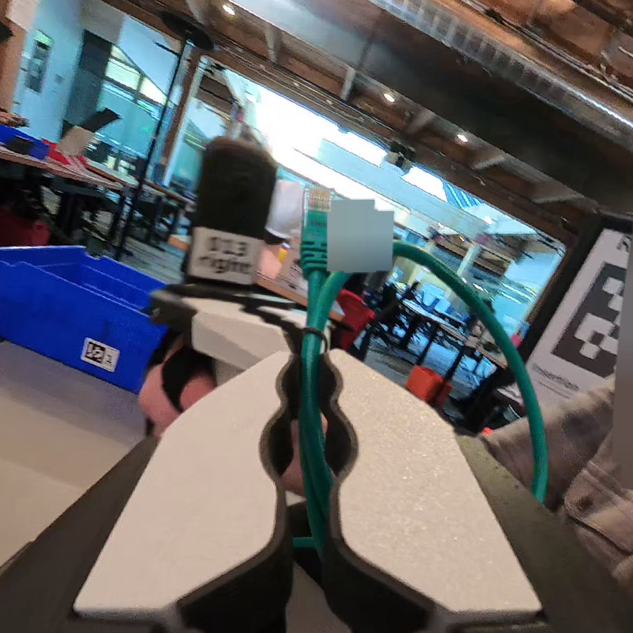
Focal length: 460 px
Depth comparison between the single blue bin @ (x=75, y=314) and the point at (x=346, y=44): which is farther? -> The point at (x=346, y=44).
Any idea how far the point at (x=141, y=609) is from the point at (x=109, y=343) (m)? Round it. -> About 0.5 m.
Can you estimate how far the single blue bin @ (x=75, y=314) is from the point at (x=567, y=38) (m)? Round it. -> About 4.8 m.
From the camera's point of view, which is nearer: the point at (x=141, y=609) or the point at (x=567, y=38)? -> The point at (x=141, y=609).
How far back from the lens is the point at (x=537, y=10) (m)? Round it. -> About 3.9 m.
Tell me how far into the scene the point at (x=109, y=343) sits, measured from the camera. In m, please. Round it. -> About 0.6 m.
